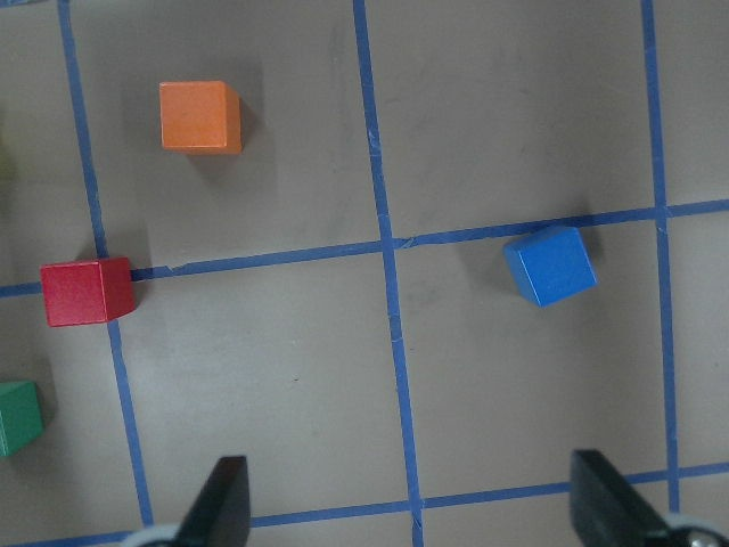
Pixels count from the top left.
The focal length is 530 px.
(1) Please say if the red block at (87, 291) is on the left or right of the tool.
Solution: Left.
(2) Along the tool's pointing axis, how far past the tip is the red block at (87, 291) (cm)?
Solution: 25.2 centimeters.
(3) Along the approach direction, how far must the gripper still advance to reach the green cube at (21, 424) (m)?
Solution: 0.274 meters.
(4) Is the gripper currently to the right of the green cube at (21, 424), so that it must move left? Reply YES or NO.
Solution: YES.
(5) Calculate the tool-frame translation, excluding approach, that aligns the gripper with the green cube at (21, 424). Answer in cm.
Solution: Left by 30.5 centimeters and down by 10.1 centimeters.
